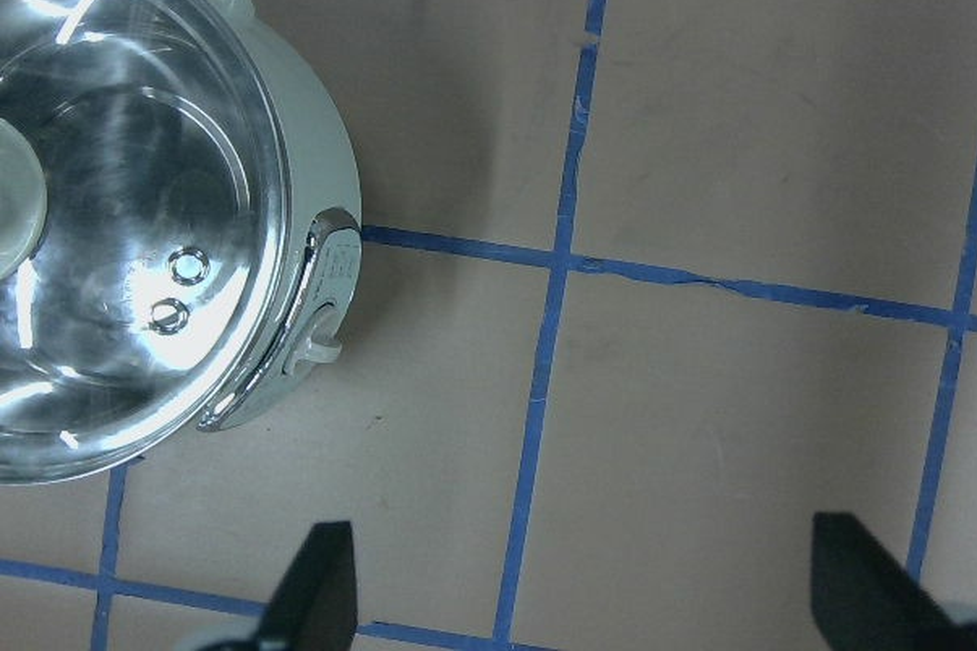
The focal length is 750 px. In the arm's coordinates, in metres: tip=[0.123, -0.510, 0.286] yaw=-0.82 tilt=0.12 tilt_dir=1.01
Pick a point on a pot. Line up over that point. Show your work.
Pot: pixel (332, 183)
Where the gripper would land: (559, 370)
Error right in the image ≈ -0.110 m
Error up in the image ≈ 0.104 m
Image right, in the arm's axes = (cos(yaw), sin(yaw)) = (cos(-0.82), sin(-0.82)) = (0.682, -0.731)
Image up, in the arm's axes = (-sin(yaw), cos(yaw)) = (0.731, 0.682)
Move = error right * image right + error up * image up = -0.110 * (0.682, -0.731) + 0.104 * (0.731, 0.682) = (0.001, 0.151) m
Target = tip + move = (0.123, -0.510) + (0.001, 0.151) = (0.124, -0.359) m
Length of the move = sqrt(0.001^2 + 0.151^2) = 0.151 m
Lined up to begin with (within 0.02 m)? 0.151 >= 0.02, so no
